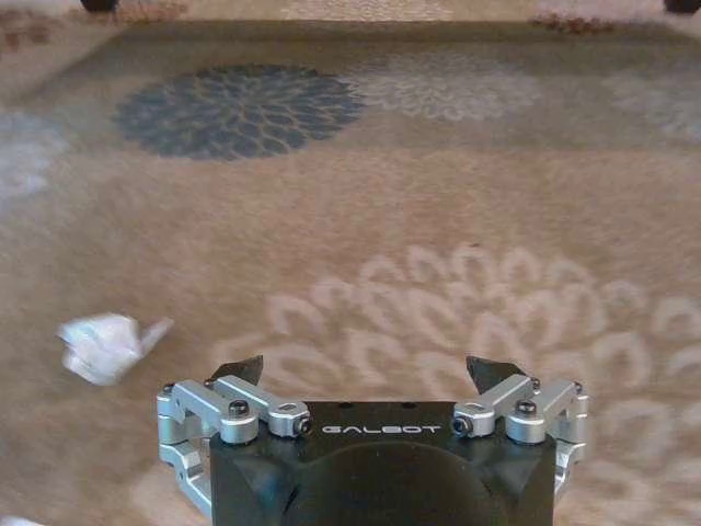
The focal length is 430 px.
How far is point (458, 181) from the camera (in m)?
0.503
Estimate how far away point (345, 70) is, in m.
0.793
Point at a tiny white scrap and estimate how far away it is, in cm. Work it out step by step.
Position in the image: (104, 345)
Edge pixels: (115, 313), (115, 381)
Apparent size = 381 - 313 = 68 px
True size ~ 4.8 cm
Distance = focal length * true size / apparent size = 430 * 4.8 / 68 = 30.4 cm
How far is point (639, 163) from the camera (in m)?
0.535
